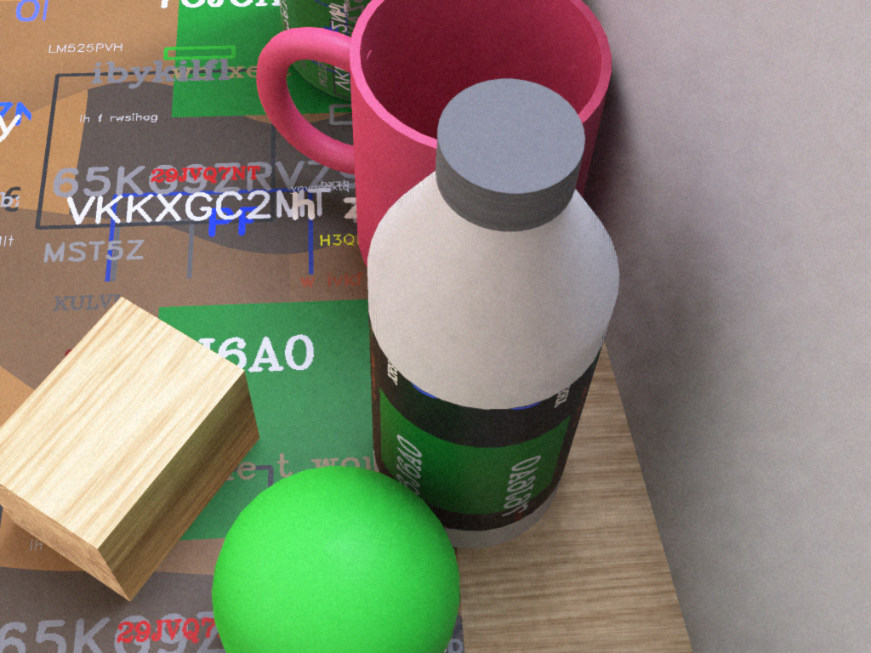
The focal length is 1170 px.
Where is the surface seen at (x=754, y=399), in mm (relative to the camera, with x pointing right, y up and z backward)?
(74, -17, -271)

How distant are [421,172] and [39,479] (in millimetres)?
136

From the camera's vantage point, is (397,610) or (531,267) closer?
(531,267)

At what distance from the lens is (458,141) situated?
236 millimetres

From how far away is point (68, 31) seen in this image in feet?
1.521

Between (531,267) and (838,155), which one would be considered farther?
(531,267)

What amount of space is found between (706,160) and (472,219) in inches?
2.86

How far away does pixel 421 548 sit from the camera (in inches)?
11.74

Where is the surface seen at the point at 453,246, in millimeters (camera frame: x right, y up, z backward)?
(4, 17, -251)

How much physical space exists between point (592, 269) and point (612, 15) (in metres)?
0.110

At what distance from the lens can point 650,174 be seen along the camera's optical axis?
1.067 ft

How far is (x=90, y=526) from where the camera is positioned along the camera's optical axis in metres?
0.312

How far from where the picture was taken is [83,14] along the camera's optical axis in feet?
1.538

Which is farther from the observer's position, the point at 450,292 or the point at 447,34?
the point at 447,34

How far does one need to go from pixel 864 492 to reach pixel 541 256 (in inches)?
3.15

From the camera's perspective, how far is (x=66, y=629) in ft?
1.125

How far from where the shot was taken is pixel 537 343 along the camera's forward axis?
0.261 meters

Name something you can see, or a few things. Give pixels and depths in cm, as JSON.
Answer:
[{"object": "ball", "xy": [336, 569], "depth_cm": 28.6}, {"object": "block", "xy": [125, 445], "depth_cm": 32.4}]
